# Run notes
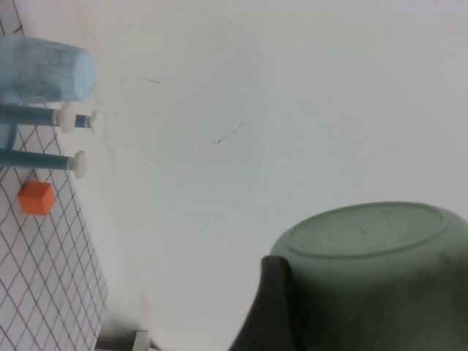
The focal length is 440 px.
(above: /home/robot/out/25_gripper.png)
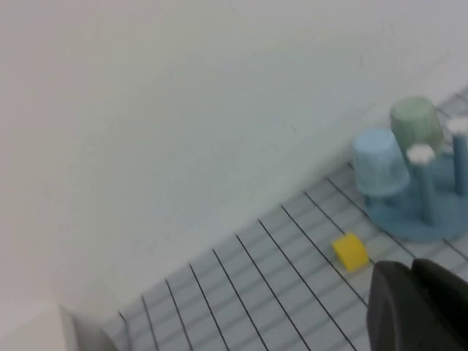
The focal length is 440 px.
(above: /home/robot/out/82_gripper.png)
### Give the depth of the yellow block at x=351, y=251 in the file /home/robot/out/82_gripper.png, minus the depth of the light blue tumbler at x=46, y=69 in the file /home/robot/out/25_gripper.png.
13.3 cm

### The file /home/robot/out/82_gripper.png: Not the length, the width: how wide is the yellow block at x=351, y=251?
~4.0 cm

